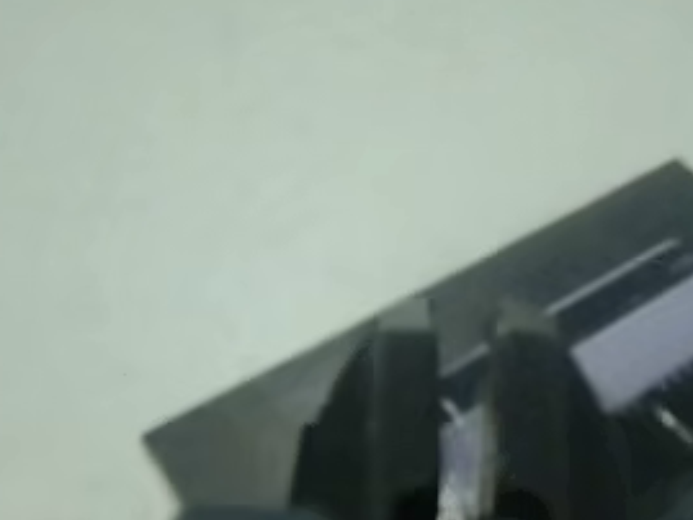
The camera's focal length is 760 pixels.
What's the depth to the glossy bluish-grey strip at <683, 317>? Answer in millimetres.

115 mm

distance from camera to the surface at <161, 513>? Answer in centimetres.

11.9 cm

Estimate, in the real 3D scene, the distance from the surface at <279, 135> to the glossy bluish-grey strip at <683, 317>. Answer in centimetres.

10.4 cm

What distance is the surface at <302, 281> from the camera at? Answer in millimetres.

152 mm

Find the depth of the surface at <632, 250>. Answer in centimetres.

12.6 cm

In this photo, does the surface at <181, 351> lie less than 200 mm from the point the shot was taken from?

yes

